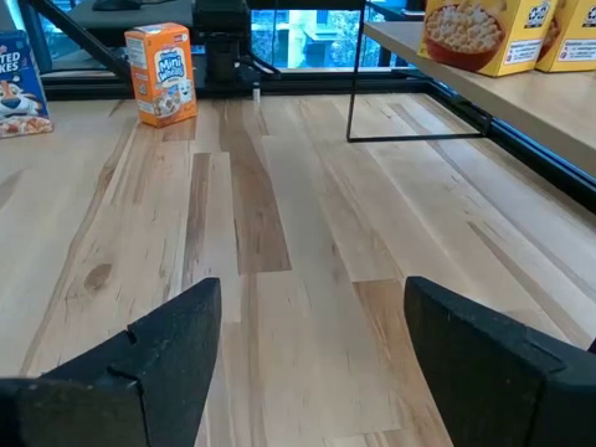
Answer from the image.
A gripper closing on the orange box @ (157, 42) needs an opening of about 8.2cm.
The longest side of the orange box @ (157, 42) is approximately 12.6cm.
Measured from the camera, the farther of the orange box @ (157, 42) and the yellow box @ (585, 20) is the orange box.
